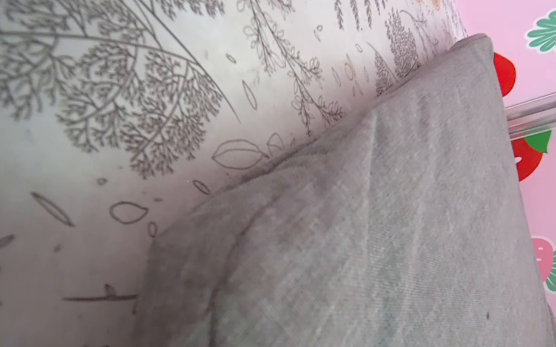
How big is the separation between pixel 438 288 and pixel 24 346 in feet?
0.434

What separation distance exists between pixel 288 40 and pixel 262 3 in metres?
0.016

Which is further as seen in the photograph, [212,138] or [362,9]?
[362,9]

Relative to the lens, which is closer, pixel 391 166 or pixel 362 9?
pixel 391 166

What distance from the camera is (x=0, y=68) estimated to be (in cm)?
8.0

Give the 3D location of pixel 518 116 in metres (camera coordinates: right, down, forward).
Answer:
(0.349, -0.075, 0.562)

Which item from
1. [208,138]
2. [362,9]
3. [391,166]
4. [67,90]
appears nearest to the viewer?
[67,90]

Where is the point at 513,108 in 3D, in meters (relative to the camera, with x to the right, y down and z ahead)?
(0.342, -0.087, 0.567)

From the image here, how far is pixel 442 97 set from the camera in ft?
0.660

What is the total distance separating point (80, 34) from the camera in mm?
94

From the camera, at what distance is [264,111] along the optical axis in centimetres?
13.7

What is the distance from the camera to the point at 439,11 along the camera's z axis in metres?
0.360

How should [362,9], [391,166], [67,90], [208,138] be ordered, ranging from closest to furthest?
[67,90], [208,138], [391,166], [362,9]

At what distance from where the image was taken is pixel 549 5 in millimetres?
452

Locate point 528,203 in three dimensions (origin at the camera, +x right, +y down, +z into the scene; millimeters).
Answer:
(343, 39, 519)

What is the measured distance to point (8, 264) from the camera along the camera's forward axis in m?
0.072

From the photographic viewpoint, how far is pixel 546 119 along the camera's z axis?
1.782ft

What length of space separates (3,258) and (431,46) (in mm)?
314

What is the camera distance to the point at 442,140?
0.616 feet

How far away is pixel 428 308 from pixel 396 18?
18.5cm

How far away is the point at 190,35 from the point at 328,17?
87 mm

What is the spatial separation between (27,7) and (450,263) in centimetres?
15.7

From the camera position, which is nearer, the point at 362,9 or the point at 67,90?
the point at 67,90
